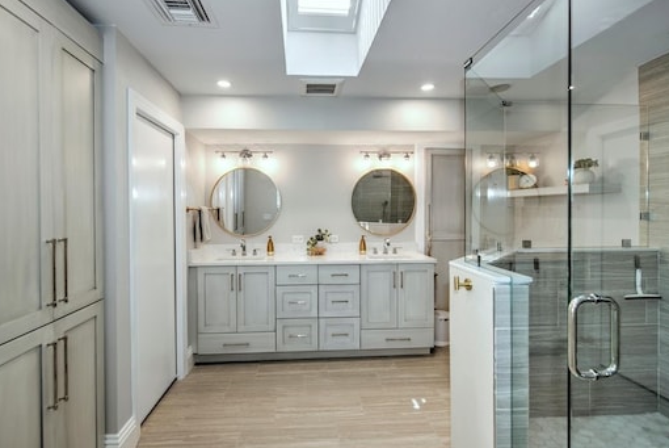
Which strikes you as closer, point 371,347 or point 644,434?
point 644,434

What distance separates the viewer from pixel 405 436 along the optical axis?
7.71 ft

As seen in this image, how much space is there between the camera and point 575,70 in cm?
189

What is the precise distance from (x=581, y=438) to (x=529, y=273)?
35.9 inches

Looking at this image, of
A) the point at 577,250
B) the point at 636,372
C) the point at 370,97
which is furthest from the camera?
the point at 370,97

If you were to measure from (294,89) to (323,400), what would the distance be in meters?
2.53

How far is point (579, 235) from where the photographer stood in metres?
1.89

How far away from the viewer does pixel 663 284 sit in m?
2.17

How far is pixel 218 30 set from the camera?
6.68 feet

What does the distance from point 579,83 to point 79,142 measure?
2594 millimetres

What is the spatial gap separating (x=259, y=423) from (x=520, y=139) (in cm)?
244

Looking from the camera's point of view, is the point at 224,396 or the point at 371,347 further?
the point at 371,347

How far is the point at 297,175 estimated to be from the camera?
403 cm

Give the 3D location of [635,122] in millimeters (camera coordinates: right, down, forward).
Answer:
(1763, -595, 2137)

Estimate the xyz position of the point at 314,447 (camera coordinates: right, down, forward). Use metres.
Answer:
(-0.13, 1.36, 2.25)

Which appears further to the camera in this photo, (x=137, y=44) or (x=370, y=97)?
(x=370, y=97)

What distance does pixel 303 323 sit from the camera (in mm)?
3495

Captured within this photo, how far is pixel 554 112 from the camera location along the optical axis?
1.95 metres

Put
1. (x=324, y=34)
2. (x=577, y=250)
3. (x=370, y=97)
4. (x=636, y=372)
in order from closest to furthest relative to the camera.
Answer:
(x=577, y=250)
(x=636, y=372)
(x=324, y=34)
(x=370, y=97)

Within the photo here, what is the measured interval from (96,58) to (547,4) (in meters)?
2.25

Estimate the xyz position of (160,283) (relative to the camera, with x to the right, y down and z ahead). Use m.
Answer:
(-1.33, 0.45, 2.77)

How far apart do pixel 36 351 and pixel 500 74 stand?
2.59 m

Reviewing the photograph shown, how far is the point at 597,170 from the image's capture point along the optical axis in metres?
2.06
